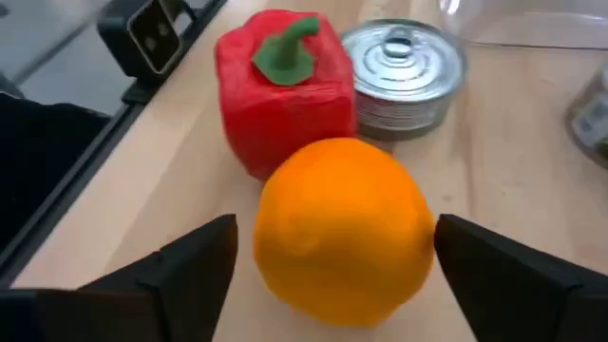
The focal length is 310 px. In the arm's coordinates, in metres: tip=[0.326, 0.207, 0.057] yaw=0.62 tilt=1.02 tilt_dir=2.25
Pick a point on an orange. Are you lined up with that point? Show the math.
Orange: pixel (344, 228)
Spot straight below the gripper: (335, 225)
Offset right in the picture ≈ 0.003 m
Offset up in the picture ≈ -0.010 m
Picture right, in the arm's axes = (cos(yaw), sin(yaw)) = (cos(0.62), sin(0.62)) = (0.814, 0.581)
Picture up, in the arm's axes = (-sin(yaw), cos(yaw)) = (-0.581, 0.814)
Move = offset right × picture right + offset up × picture up = 0.003 × (0.814, 0.581) + (-0.010) × (-0.581, 0.814) = (0.008, -0.006) m
New position = tip + move = (0.326, 0.207) + (0.008, -0.006) = (0.334, 0.201) m
Distance to move = √(0.008² + (-0.006)²) = 0.010 m
Lined up (within 0.02 m)? 0.010 < 0.02, so yes
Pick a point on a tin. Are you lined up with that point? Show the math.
Tin: pixel (404, 70)
Spot straight below the gripper: (335, 225)
Offset right in the picture ≈ 0.050 m
Offset up in the picture ≈ 0.114 m
Picture right, in the arm's axes = (cos(yaw), sin(yaw)) = (cos(0.62), sin(0.62)) = (0.814, 0.581)
Picture up, in the arm's axes = (-sin(yaw), cos(yaw)) = (-0.581, 0.814)
Move = offset right × picture right + offset up × picture up = 0.050 × (0.814, 0.581) + 0.114 × (-0.581, 0.814) = (-0.026, 0.122) m
New position = tip + move = (0.326, 0.207) + (-0.026, 0.122) = (0.300, 0.329) m
Distance to move = √((-0.026)² + 0.122²) = 0.125 m
Lined up (within 0.02 m)? 0.125 ≥ 0.02, so no
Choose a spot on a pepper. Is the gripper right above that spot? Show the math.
Pepper: pixel (283, 90)
Spot straight below the gripper: (335, 225)
Offset right in the picture ≈ -0.018 m
Offset up in the picture ≈ 0.054 m
Picture right, in the arm's axes = (cos(yaw), sin(yaw)) = (cos(0.62), sin(0.62)) = (0.814, 0.581)
Picture up, in the arm's axes = (-sin(yaw), cos(yaw)) = (-0.581, 0.814)
Move = offset right × picture right + offset up × picture up = -0.018 × (0.814, 0.581) + 0.054 × (-0.581, 0.814) = (-0.046, 0.033) m
New position = tip + move = (0.326, 0.207) + (-0.046, 0.033) = (0.280, 0.240) m
Distance to move = √((-0.046)² + 0.033²) = 0.057 m
Lined up (within 0.02 m)? 0.057 ≥ 0.02, so no
